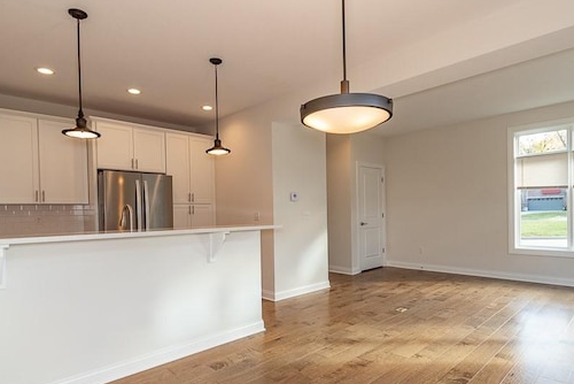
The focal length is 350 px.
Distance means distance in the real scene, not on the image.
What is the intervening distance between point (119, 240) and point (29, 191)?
239 centimetres

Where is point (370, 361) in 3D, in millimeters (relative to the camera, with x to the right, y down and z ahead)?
(668, 1358, 2732)

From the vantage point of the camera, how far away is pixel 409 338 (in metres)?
3.20

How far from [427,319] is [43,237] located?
3.58m

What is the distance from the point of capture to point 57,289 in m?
2.39

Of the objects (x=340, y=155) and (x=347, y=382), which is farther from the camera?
(x=340, y=155)

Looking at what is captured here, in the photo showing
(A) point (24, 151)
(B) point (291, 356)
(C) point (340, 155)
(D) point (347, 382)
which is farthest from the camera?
(C) point (340, 155)

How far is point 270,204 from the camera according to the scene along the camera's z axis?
483cm

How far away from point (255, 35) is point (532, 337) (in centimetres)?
370

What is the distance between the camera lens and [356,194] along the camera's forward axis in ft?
21.7

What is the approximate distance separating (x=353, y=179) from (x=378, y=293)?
234cm

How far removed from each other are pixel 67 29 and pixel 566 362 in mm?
4777

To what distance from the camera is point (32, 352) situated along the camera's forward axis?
89.3 inches

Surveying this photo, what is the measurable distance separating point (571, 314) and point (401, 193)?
375cm

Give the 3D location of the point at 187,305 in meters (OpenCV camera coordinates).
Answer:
(-0.85, 0.98, 3.02)

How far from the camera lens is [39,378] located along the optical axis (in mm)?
2274

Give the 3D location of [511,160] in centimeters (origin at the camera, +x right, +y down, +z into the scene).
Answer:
(366, -50, 567)

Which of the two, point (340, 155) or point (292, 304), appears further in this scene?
point (340, 155)

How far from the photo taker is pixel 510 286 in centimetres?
511

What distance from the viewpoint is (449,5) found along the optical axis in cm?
267

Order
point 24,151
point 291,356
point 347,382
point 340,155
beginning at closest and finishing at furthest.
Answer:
1. point 347,382
2. point 291,356
3. point 24,151
4. point 340,155

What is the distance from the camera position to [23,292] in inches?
89.5

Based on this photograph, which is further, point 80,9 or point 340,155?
point 340,155
